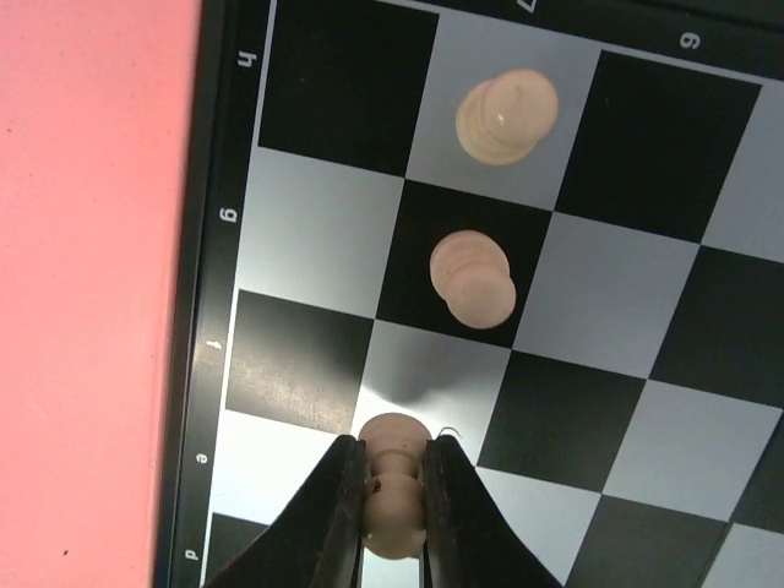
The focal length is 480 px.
Determine whether the white square at (692, 446) is narrower than 0.8 in. (yes/no)
No

